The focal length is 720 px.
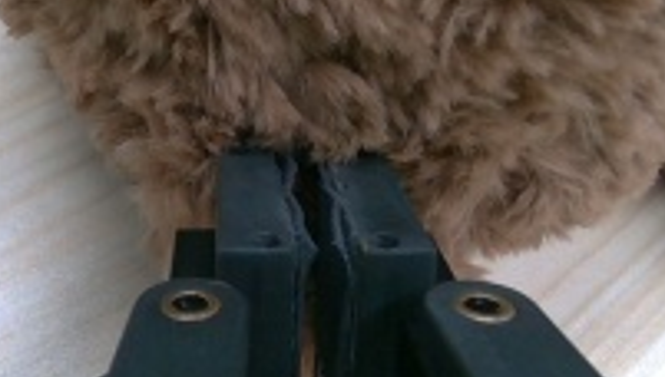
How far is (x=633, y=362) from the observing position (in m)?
0.152

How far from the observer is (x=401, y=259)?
0.077 m

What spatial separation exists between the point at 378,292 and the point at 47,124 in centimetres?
9.6

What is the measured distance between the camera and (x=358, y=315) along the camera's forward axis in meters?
0.078

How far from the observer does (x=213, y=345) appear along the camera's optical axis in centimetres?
6.5

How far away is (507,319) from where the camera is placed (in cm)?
7.2

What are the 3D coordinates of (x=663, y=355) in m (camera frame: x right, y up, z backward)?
(0.065, -0.033, -0.155)

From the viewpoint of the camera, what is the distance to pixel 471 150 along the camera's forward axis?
0.326 ft

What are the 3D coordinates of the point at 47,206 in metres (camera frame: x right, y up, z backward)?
(-0.056, -0.004, -0.134)

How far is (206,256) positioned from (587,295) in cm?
9.9

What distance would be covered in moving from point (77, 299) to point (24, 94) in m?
0.049

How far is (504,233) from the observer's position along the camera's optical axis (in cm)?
11.2

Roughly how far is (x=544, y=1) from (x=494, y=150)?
2.0 centimetres

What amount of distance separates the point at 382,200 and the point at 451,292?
0.016m

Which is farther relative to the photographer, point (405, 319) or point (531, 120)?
point (531, 120)

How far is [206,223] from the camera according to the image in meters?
0.104

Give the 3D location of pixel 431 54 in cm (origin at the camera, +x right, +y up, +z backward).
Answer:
(1.3, 1.8, -9.6)

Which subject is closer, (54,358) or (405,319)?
(405,319)

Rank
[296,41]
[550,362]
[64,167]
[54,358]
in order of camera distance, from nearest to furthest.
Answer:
[550,362] < [296,41] < [54,358] < [64,167]

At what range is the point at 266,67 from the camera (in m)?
0.092

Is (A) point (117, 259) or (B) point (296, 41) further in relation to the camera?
(A) point (117, 259)

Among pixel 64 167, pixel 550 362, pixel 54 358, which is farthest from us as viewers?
pixel 64 167
